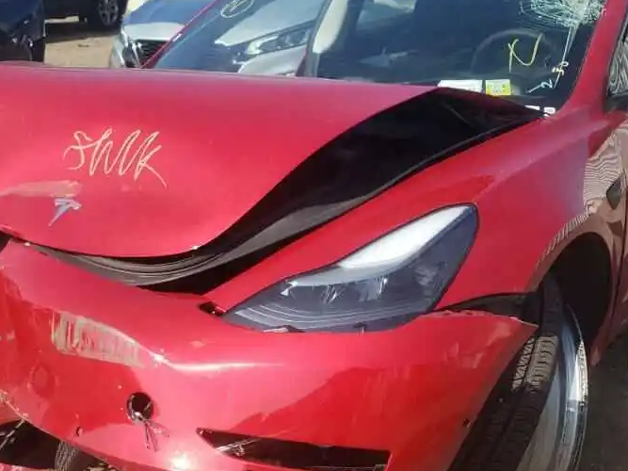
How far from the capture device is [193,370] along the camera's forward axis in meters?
2.06

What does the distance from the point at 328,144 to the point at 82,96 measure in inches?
26.4

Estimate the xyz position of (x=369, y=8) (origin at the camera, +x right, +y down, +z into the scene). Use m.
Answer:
(0.19, -0.76, 3.60)

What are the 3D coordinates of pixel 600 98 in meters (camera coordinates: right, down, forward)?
(0.80, -0.38, 3.00)

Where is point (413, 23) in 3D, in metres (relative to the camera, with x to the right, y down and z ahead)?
(0.32, -0.69, 3.45)

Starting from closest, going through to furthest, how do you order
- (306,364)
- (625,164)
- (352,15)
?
(306,364), (625,164), (352,15)

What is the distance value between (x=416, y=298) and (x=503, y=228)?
0.31m

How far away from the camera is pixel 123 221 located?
7.53ft

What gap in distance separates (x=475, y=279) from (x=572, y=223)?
0.48 meters

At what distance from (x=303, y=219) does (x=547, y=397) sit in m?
0.74

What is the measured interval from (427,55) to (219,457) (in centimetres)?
172

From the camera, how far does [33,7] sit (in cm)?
585

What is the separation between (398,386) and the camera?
2.05 m

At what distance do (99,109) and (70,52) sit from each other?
11.2 meters

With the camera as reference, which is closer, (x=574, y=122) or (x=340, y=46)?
(x=574, y=122)

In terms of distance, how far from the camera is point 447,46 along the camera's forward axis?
11.0 feet

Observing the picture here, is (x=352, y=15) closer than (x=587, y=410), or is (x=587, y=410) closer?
(x=587, y=410)

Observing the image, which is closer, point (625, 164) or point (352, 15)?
point (625, 164)

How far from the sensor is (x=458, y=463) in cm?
231

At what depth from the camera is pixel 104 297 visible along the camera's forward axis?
7.35 ft

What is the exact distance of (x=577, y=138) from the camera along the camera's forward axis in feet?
9.16

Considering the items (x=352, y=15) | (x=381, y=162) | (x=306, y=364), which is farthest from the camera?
(x=352, y=15)

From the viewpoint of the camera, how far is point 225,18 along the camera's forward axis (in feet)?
12.4
